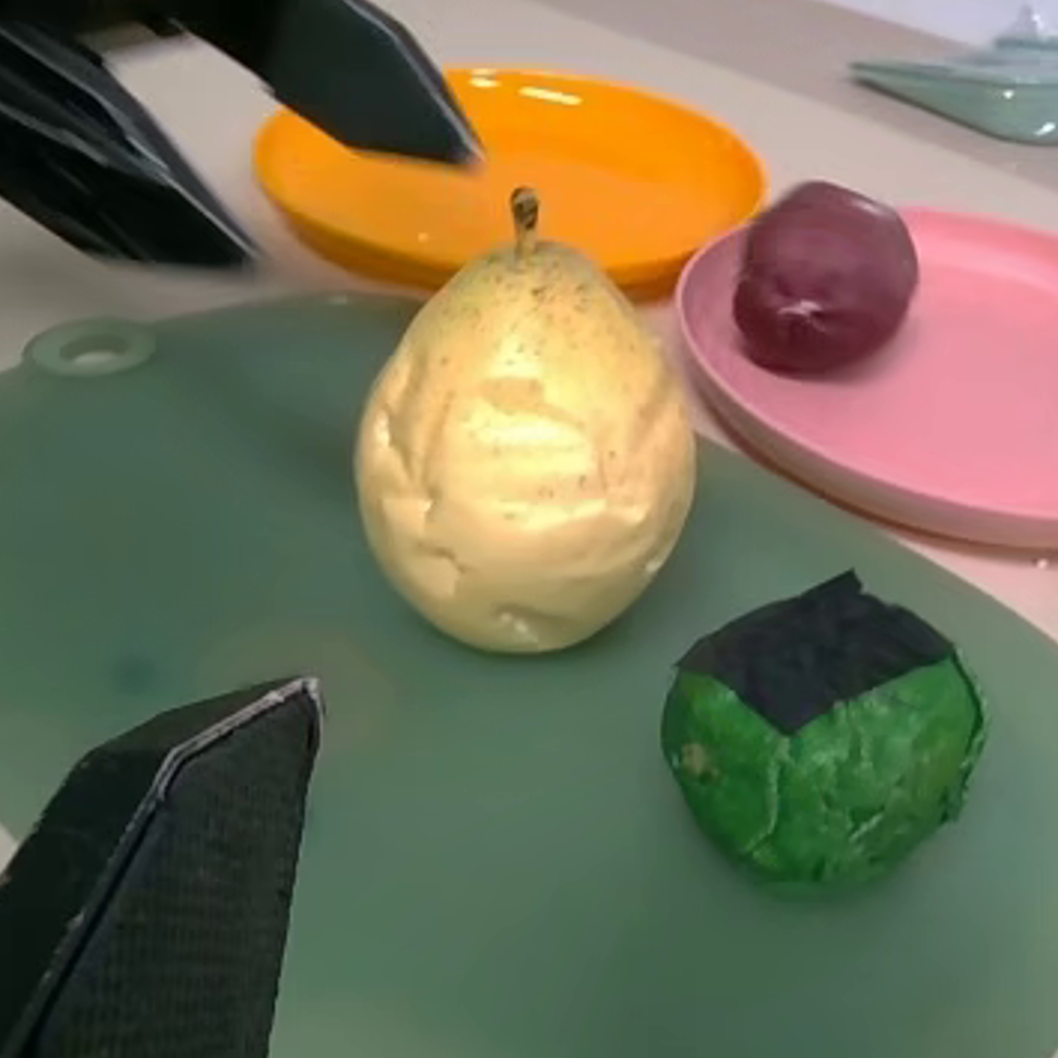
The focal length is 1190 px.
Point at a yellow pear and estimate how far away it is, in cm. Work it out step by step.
Pixel: (524, 449)
Endpoints: (410, 601), (639, 317)
Size in the image = √((639 - 410)² + (601 - 317)²) = 365 px
Real size ≈ 7.4 cm
Distance from the camera = focal length · real size / size in the image = 1190 · 7.4 / 365 = 24.1 cm
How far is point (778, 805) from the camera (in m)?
0.199
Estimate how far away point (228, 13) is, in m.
0.250
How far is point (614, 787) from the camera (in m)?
0.242
